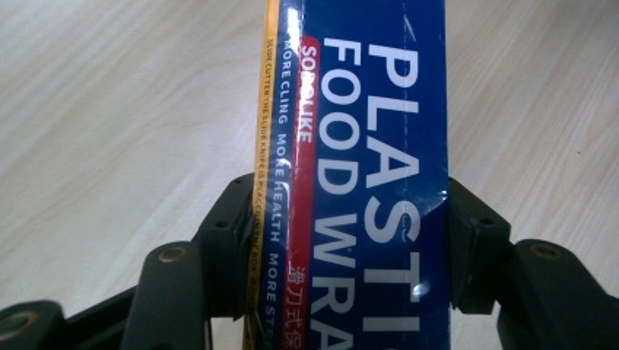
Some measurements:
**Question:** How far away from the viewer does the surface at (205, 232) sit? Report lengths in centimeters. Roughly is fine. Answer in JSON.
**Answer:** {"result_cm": 7}

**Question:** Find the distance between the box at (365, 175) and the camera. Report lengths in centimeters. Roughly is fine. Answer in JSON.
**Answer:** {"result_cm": 8}

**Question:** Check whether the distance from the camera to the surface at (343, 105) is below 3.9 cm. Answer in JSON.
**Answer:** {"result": false}

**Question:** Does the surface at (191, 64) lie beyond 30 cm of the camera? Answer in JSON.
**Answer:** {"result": false}

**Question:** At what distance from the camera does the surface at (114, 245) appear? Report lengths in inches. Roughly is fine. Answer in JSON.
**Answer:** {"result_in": 5}

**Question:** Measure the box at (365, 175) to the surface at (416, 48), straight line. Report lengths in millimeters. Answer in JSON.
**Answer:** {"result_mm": 38}

